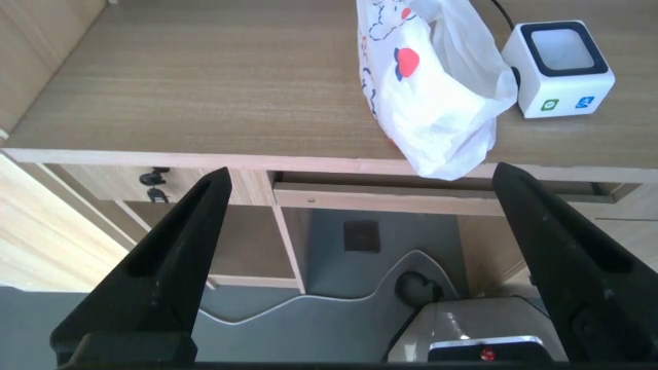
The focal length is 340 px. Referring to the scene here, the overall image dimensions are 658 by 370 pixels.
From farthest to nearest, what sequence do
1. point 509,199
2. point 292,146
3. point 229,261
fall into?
point 229,261, point 292,146, point 509,199

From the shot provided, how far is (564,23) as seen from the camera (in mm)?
446

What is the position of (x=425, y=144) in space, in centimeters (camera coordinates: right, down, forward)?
(9.3, -5.0, 33.8)

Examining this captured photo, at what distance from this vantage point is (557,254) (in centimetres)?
9.3

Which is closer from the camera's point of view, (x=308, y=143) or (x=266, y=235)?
(x=308, y=143)

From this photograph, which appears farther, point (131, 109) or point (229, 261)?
point (229, 261)

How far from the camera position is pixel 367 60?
37.3 centimetres

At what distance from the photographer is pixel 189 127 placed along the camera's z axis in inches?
17.22

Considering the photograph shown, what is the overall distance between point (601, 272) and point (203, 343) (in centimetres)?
108.4

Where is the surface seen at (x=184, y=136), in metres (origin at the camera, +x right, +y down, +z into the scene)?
(-0.187, -0.075, 0.430)

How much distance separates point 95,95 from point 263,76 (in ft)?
0.774

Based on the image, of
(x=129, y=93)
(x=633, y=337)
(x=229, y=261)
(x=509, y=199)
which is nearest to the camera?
(x=633, y=337)

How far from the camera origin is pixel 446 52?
499 mm

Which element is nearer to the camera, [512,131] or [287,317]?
[512,131]

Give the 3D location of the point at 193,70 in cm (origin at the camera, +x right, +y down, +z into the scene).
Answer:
(-20.4, -18.5, 49.9)

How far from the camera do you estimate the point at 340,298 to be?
104.1 centimetres

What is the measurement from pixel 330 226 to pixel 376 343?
392 millimetres

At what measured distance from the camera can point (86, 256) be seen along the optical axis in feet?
2.500

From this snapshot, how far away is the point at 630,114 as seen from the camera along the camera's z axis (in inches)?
17.93

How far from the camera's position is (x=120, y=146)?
16.57 inches

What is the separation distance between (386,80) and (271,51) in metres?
0.259

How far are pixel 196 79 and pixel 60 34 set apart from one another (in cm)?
22.4

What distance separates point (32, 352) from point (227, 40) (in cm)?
108.8
